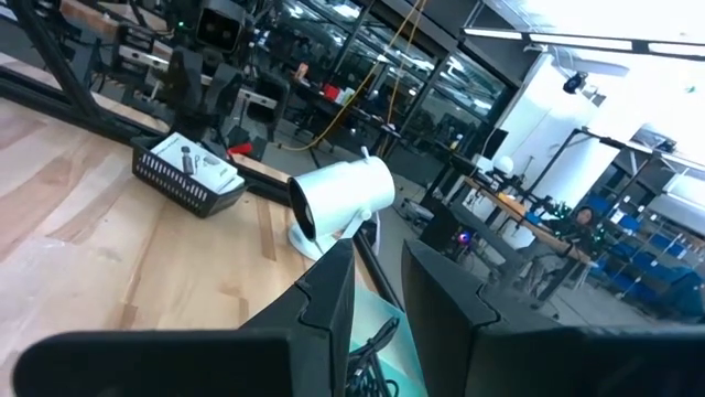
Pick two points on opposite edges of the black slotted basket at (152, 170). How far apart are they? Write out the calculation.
Physical size ≈ 15.0 cm
Edges: (134, 152), (230, 205)
Apparent size = √((230 − 134)² + (205 − 152)²) = 110 px
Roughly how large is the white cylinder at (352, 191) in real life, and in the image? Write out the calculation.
Physical size ≈ 17.2 cm
Edges: (294, 211), (392, 179)
Apparent size = √((392 − 294)² + (211 − 179)²) = 103 px
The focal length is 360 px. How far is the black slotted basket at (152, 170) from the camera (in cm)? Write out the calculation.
Depth = focal length × physical size / apparent size = 360 × 15.0 / 110 = 49.1 cm
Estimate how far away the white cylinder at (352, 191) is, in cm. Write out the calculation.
Depth = focal length × physical size / apparent size = 360 × 17.2 / 103 = 60.1 cm
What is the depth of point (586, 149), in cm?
361.8
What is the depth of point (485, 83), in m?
4.407
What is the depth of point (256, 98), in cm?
43.9
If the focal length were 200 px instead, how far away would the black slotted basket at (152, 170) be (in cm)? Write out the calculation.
Depth = focal length × physical size / apparent size = 200 × 15.0 / 110 = 27.3 cm
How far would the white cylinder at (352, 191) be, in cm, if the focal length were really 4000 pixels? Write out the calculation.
Depth = focal length × physical size / apparent size = 4000 × 17.2 / 103 = 668.0 cm
